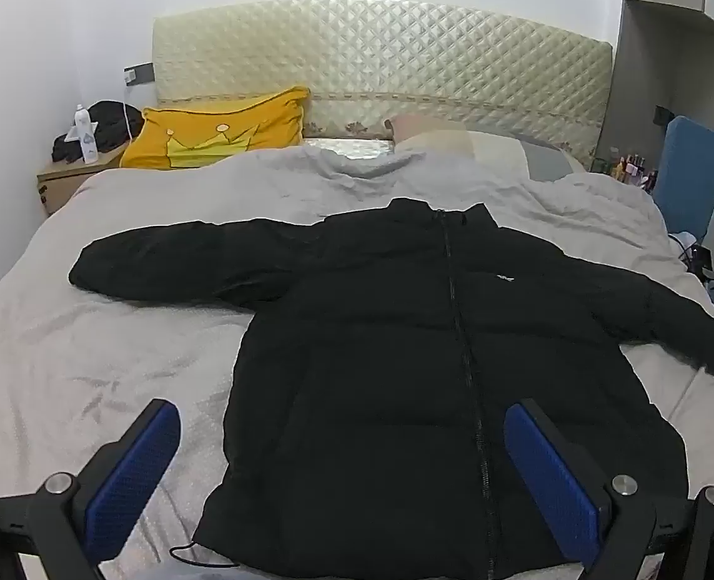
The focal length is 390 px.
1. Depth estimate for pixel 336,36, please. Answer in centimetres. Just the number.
109.1
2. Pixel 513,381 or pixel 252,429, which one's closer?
pixel 252,429
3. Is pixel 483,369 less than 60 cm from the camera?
Yes.
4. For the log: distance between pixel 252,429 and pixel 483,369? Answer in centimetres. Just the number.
28.1
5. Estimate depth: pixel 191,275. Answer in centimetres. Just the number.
56.7
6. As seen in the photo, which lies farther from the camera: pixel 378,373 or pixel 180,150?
pixel 180,150
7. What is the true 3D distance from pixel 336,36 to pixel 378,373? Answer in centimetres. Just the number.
115.4
